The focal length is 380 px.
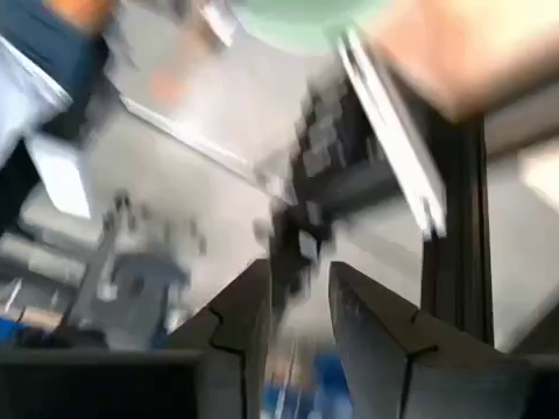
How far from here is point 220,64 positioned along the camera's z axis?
138.7 centimetres

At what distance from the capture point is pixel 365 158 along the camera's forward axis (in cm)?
39.0

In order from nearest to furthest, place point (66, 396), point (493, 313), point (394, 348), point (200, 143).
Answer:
point (66, 396) → point (394, 348) → point (493, 313) → point (200, 143)

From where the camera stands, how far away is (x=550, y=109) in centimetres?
28.5

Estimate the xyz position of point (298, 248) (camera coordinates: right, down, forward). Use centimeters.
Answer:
(2.4, 5.0, 48.5)

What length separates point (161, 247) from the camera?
297.5 cm

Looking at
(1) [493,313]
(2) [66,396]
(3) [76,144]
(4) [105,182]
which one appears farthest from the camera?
(4) [105,182]

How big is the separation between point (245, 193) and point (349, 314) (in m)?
2.170

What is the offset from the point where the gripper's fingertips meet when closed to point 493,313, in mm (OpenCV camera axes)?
(132, 49, 141)

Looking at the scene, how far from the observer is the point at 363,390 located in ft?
0.258

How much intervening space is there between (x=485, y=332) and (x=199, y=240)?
2.813m

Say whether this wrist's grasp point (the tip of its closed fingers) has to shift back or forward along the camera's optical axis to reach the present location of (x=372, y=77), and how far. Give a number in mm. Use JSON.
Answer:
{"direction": "forward", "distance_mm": 171}

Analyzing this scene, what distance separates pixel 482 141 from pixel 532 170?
8.5cm

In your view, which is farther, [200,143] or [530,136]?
[200,143]

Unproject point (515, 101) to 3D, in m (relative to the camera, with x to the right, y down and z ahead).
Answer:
(0.178, -0.081, 0.291)

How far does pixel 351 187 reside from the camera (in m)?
0.423

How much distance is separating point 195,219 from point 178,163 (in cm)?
65.2

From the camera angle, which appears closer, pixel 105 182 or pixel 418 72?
pixel 418 72

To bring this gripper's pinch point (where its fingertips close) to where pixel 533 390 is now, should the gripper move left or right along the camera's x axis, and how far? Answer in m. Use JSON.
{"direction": "right", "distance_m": 0.018}

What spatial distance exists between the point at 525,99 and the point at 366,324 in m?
0.286

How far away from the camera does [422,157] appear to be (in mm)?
282

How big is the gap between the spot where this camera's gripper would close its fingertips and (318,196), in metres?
0.352

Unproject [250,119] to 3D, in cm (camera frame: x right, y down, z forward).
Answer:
(-12.5, -38.9, 163.7)

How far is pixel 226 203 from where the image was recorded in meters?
2.375

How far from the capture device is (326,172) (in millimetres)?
434

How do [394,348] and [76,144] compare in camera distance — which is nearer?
[394,348]

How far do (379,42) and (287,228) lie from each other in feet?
0.891
